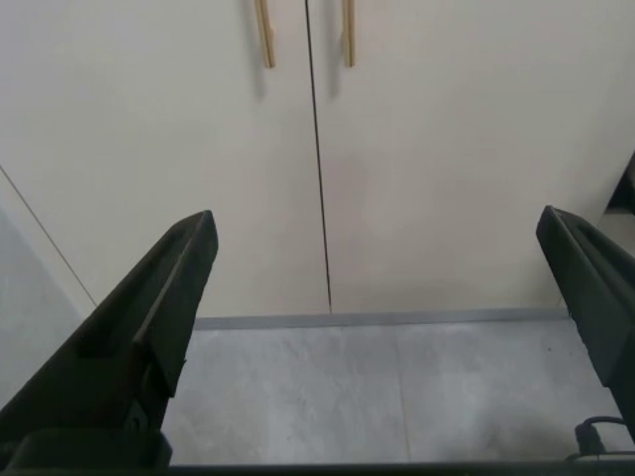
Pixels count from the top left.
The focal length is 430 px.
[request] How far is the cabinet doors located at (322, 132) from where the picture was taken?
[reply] 513 millimetres
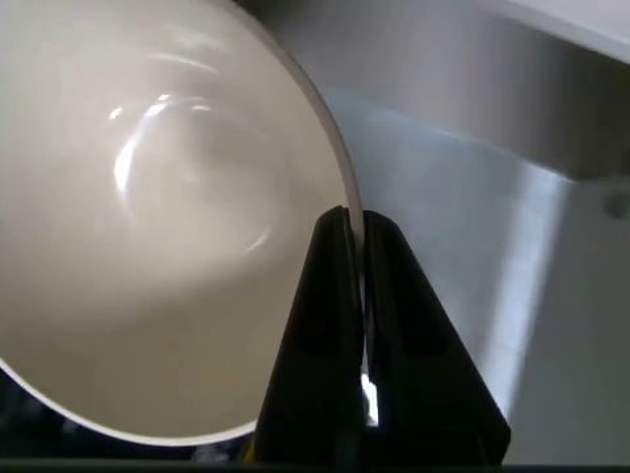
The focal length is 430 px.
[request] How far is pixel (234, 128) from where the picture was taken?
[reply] 183 millimetres
